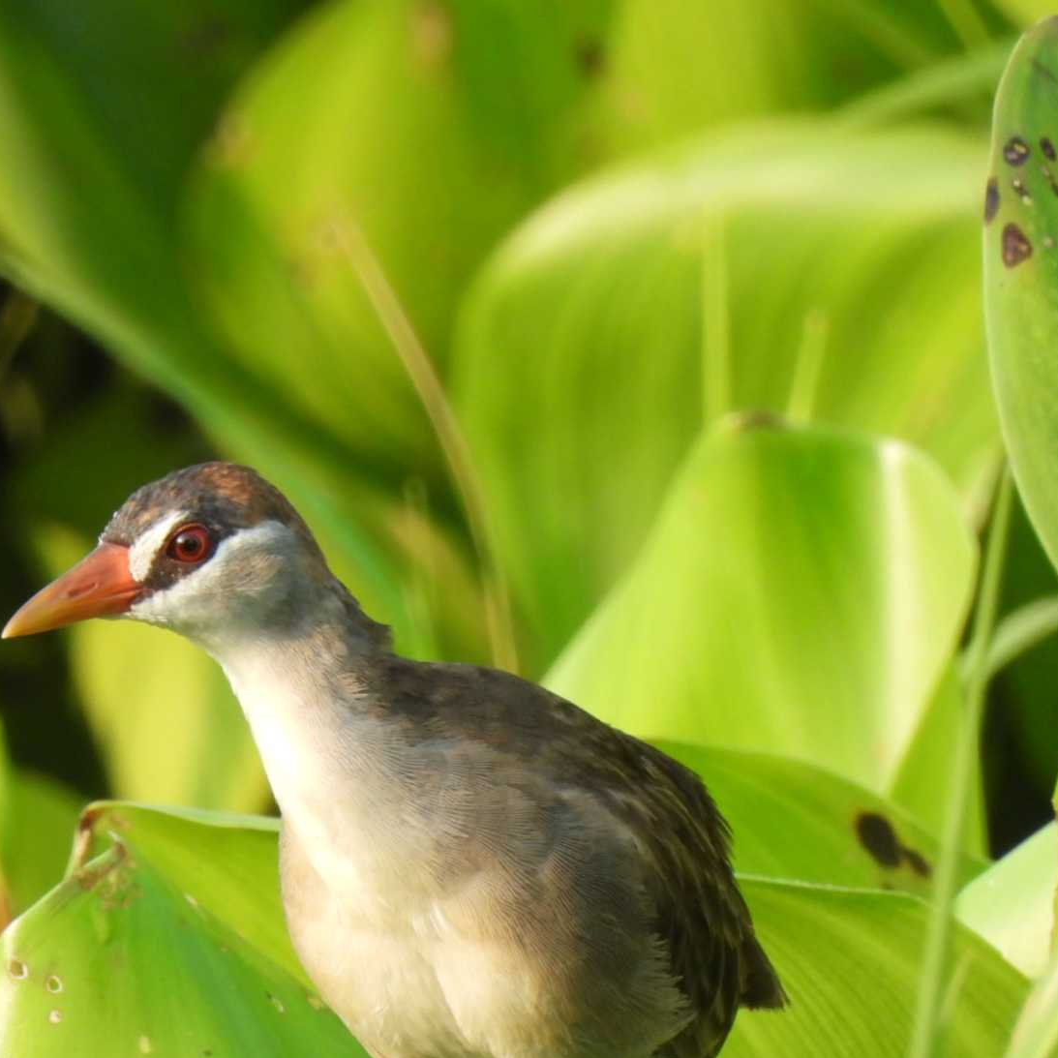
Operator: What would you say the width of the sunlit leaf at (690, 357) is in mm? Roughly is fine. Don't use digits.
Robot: one hundred ten millimetres
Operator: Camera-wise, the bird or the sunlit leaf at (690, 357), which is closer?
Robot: the bird
